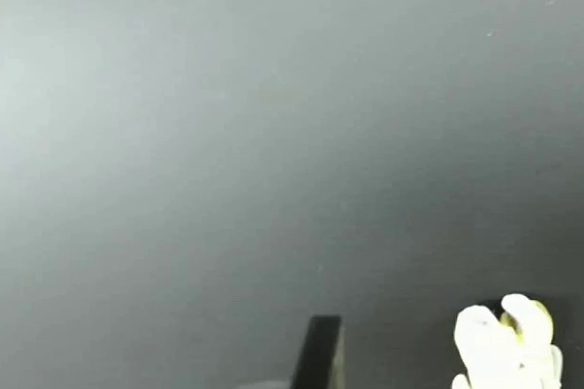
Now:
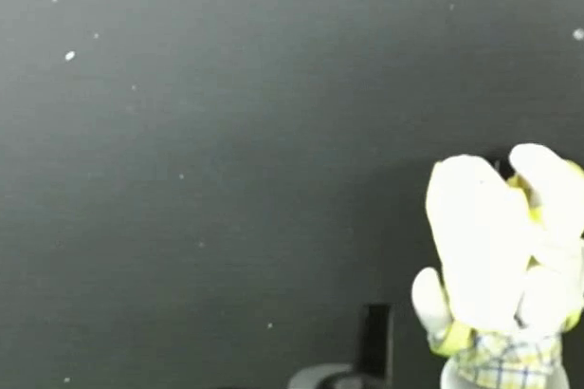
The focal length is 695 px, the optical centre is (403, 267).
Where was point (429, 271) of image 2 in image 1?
moved
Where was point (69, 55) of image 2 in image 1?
out of view
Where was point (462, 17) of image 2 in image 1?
out of view
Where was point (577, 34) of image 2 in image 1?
out of view
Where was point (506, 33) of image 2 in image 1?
out of view
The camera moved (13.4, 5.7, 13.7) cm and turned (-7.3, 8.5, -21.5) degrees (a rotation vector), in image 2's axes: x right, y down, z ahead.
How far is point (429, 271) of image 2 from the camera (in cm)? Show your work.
Same point in image 1: it moved, so can't triangulate
Estimated depth ≈ 17.0 cm
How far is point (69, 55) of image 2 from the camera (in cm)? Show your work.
Same point in image 1: out of view, so can't triangulate
Estimated depth ≈ 17.1 cm
